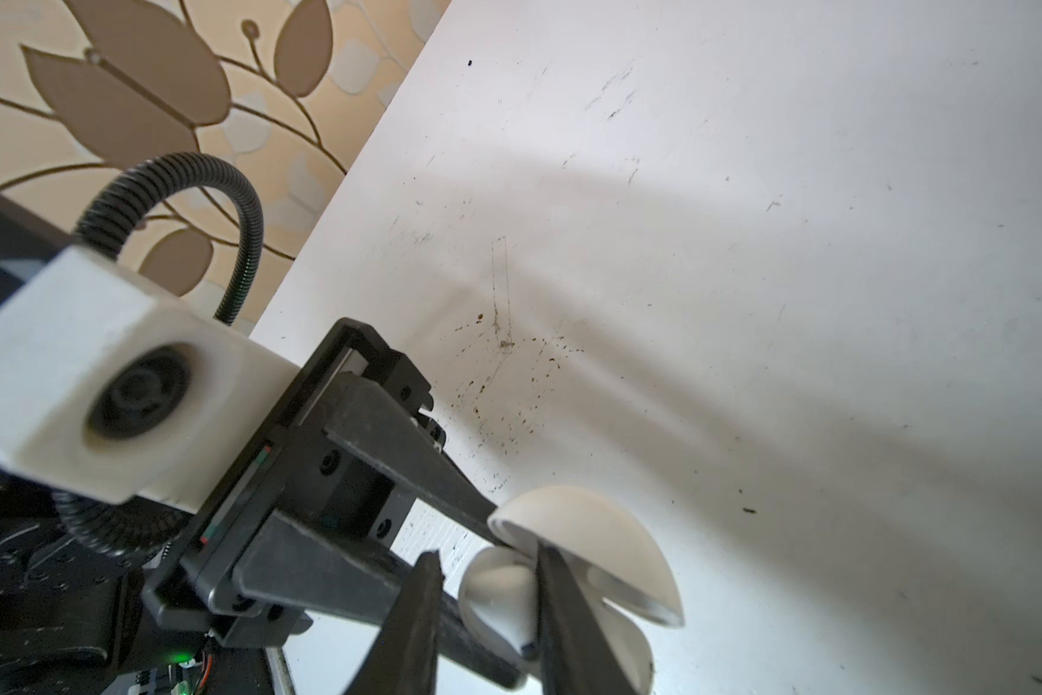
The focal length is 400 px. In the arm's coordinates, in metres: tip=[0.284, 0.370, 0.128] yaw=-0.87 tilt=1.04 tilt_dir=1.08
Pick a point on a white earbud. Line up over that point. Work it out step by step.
White earbud: at (497, 600)
Where the gripper would land: (621, 564)
Gap right in the picture: about 0.005 m, after correcting for the viewing angle (in raw pixels, the point is left of the landing spot)
Gap up in the picture: about -0.005 m
Picture right, in the arm's axes = (cos(yaw), sin(yaw)) = (cos(-0.87), sin(-0.87)) = (0.645, -0.764)
Picture up, in the arm's axes = (-sin(yaw), cos(yaw)) = (0.764, 0.645)
Move = gap right * picture right + gap up * picture up = 0.005 * (0.645, -0.764) + (-0.005) * (0.764, 0.645) = (-0.001, -0.007) m
Goal = tip + move = (0.284, 0.370) + (-0.001, -0.007) = (0.283, 0.363) m
Distance to move = sqrt((-0.001)^2 + (-0.007)^2) = 0.007 m
Lined up before moving (within 0.02 m)? 0.007 < 0.02, so yes
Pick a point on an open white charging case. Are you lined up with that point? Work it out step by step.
Open white charging case: at (594, 551)
Where the gripper would land: (621, 564)
Gap right in the picture: about 0.025 m, after correcting for the viewing angle (in raw pixels, the point is left of the landing spot)
Gap up in the picture: about 0.004 m
Picture right, in the arm's axes = (cos(yaw), sin(yaw)) = (cos(-0.87), sin(-0.87)) = (0.645, -0.764)
Picture up, in the arm's axes = (-sin(yaw), cos(yaw)) = (0.764, 0.645)
Move = gap right * picture right + gap up * picture up = 0.025 * (0.645, -0.764) + 0.004 * (0.764, 0.645) = (0.019, -0.017) m
Goal = tip + move = (0.284, 0.370) + (0.019, -0.017) = (0.303, 0.353) m
Distance to move = sqrt(0.019^2 + (-0.017)^2) = 0.025 m
Lined up (within 0.02 m)? 0.025 >= 0.02, so no
